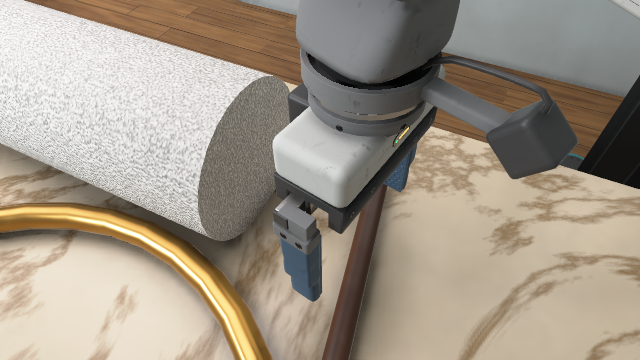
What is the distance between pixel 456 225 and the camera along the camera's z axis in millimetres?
417

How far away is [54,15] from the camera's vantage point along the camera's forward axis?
1.336ft

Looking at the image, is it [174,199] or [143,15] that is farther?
[143,15]

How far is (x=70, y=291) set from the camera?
377mm

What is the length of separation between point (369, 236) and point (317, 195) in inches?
6.91

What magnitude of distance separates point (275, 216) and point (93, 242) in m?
0.260

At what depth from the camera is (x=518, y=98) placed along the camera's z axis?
1.897 metres

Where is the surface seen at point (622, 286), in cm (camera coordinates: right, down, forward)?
(26.1, 9.2, 37.4)

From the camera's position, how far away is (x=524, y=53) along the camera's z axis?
6.412 ft

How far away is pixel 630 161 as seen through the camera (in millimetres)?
1026

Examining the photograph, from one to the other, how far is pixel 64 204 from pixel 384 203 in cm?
30.5

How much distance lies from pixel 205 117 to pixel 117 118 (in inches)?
2.95

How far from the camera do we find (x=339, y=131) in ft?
0.716

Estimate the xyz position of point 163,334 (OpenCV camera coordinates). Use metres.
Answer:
(-0.127, 0.125, 0.352)

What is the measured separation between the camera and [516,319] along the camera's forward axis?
35.7 centimetres

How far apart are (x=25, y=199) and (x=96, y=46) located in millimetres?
192

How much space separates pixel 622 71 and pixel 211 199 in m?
2.065

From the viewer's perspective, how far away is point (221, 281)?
1.160 feet

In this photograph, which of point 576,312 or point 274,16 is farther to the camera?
point 274,16

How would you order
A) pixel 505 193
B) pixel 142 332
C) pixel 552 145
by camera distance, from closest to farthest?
pixel 552 145 < pixel 142 332 < pixel 505 193

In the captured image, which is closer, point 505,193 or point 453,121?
point 505,193

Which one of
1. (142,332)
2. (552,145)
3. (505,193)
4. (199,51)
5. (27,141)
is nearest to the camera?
(552,145)

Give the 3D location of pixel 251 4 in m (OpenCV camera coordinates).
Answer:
(-0.387, -0.993, 2.454)
